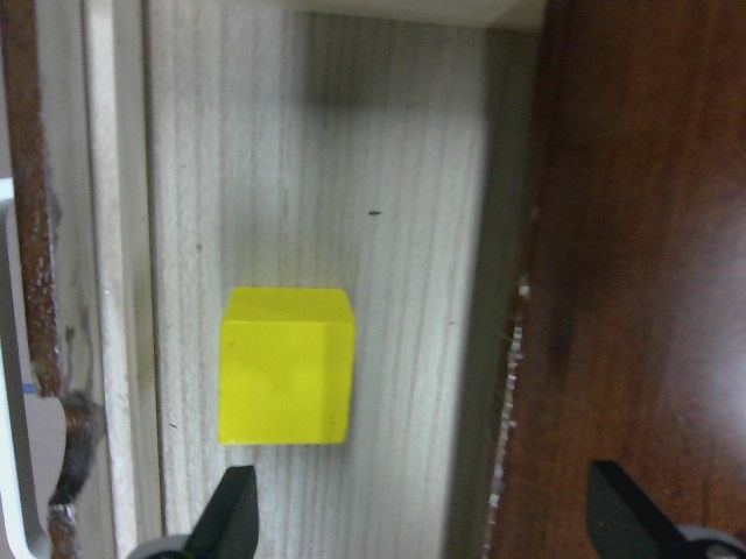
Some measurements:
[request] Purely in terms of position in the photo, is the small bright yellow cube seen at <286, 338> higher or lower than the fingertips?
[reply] higher
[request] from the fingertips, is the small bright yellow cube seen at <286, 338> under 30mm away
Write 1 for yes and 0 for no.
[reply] 0
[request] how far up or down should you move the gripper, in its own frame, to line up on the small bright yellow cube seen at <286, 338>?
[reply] 33mm up
